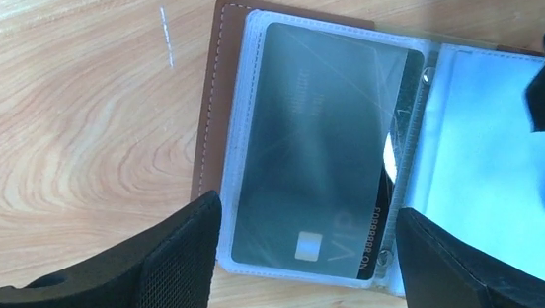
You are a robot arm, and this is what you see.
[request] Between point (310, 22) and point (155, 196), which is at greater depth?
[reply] point (155, 196)
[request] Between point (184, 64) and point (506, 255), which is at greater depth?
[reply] point (184, 64)
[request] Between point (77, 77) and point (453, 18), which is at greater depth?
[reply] point (77, 77)
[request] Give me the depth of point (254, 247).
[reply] 6.2 inches
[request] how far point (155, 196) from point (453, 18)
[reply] 5.3 inches
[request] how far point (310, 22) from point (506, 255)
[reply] 4.2 inches
